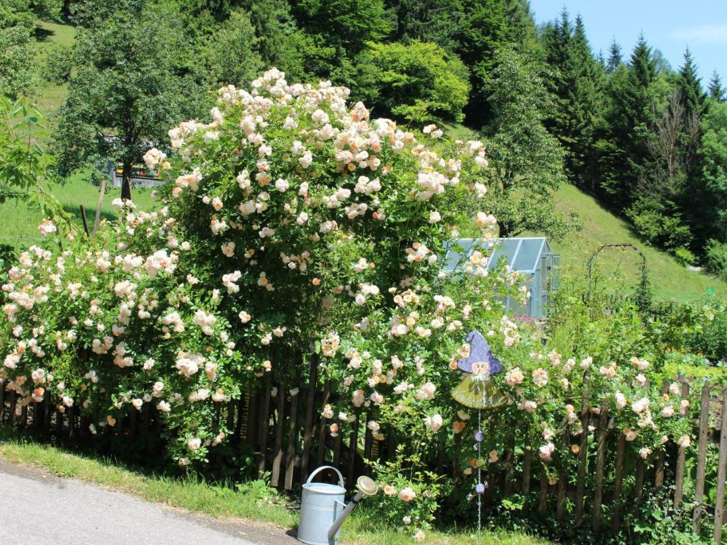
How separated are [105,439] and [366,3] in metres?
62.5

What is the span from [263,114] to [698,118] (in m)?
58.6

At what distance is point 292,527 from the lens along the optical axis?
5133mm

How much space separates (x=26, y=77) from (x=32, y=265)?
23.2 meters

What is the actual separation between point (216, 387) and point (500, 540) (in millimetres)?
2224

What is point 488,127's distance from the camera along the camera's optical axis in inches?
1226

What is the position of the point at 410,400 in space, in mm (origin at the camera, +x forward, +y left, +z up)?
(5145, -321, -874)

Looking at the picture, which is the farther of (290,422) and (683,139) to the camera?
(683,139)

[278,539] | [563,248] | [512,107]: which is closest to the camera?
[278,539]

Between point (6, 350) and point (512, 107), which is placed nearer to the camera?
point (6, 350)

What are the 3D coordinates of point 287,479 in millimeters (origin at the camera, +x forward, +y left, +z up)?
(5852, 593, -1613)

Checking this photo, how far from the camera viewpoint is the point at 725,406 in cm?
489

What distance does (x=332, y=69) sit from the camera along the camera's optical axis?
2321 inches

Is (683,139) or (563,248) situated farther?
(683,139)

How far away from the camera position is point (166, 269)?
215 inches

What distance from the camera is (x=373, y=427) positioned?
5.33 m

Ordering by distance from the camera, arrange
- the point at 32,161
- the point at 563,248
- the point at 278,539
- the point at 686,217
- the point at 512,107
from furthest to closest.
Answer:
the point at 686,217 → the point at 563,248 → the point at 512,107 → the point at 32,161 → the point at 278,539

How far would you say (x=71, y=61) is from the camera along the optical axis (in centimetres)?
2968

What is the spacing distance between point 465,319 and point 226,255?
1915mm

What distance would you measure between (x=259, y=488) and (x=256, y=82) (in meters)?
3.28

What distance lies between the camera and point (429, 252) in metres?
5.95

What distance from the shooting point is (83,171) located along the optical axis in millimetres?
26518

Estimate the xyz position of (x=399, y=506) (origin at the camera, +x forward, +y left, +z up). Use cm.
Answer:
(510, -25, -159)
